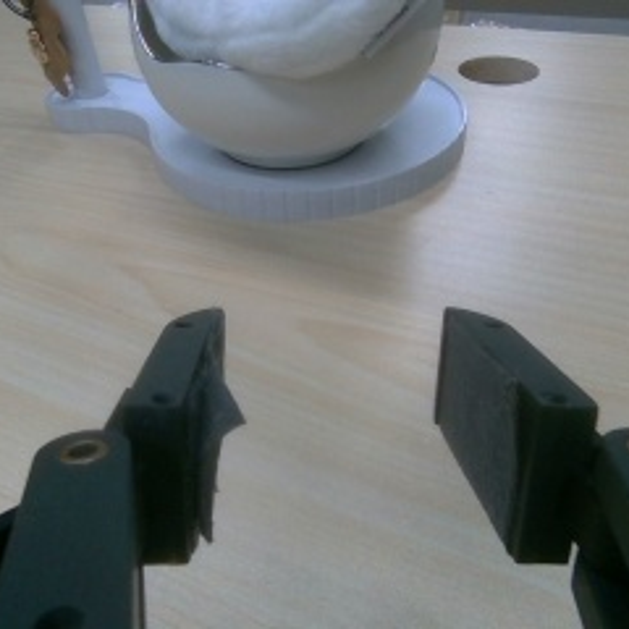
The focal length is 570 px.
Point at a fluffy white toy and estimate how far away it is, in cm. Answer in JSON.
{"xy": [279, 38], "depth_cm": 18.5}
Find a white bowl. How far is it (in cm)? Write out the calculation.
Position in the image: (281, 124)
Edge pixels: (150, 83), (418, 83)
Apparent span = 418 − 150 = 268 px
True span ≈ 11.1 cm
Depth = focal length × true span / apparent span = 570 × 11.1 / 268 = 23.6 cm
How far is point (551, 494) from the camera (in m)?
0.074
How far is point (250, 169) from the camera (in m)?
0.268
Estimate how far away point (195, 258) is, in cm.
24.4
